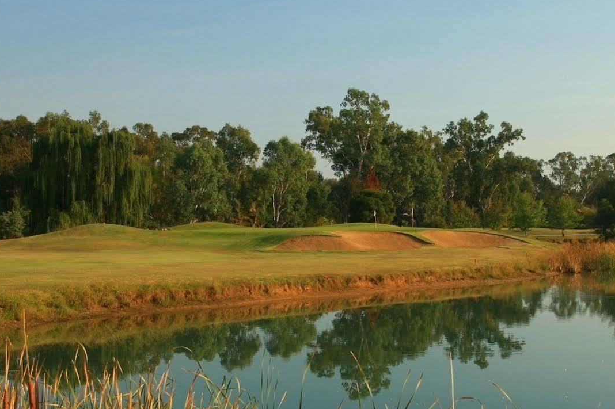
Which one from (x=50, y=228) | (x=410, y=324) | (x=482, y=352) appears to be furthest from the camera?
(x=50, y=228)

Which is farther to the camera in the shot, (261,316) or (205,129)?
(205,129)

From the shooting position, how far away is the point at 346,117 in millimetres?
67554

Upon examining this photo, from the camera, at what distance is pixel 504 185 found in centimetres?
6757

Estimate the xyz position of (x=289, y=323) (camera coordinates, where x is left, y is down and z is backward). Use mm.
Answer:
(370, 2423, -17254)

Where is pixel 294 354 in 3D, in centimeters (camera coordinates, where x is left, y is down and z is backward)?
(20, 237, -1334)

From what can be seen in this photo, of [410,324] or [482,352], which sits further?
[410,324]

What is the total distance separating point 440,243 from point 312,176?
33.3 meters

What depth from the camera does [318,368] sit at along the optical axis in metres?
12.0

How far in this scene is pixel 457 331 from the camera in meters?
16.3

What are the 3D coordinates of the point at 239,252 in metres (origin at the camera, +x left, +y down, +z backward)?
(2.56, 1.82, -31.84)

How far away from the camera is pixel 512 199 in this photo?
214ft

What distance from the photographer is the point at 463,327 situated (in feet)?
55.5

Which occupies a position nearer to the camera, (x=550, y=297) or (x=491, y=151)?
(x=550, y=297)

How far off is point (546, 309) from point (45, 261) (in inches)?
581

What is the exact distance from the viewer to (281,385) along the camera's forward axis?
33.9 feet

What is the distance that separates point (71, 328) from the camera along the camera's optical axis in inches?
625

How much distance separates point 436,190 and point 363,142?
8.37 meters

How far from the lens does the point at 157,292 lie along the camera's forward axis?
19.1 metres

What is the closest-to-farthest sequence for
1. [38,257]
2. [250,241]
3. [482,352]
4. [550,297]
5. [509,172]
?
1. [482,352]
2. [550,297]
3. [38,257]
4. [250,241]
5. [509,172]

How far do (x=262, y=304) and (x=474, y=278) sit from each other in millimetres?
9379

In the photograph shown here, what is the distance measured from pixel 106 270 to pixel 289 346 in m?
9.81

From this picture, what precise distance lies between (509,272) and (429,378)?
18.2 metres
